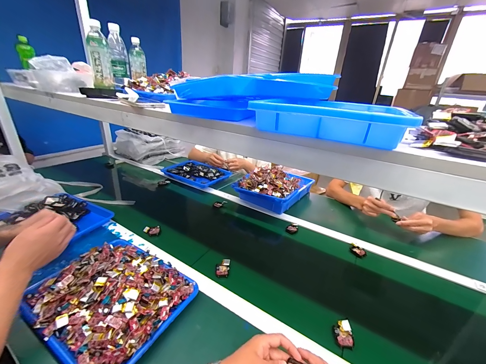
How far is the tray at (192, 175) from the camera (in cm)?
122.2
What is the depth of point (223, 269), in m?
0.614
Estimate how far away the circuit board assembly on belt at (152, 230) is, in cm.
75.9
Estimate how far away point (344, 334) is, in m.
0.466
